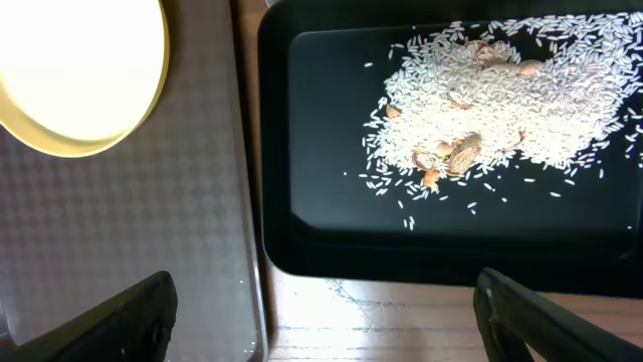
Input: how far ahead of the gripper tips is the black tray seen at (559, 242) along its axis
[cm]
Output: 12 cm.
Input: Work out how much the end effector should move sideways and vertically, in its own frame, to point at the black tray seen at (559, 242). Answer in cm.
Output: Right: 17 cm, down: 7 cm.
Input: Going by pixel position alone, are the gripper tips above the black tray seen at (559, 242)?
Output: No.
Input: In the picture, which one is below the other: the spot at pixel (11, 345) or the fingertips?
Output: The spot at pixel (11, 345).
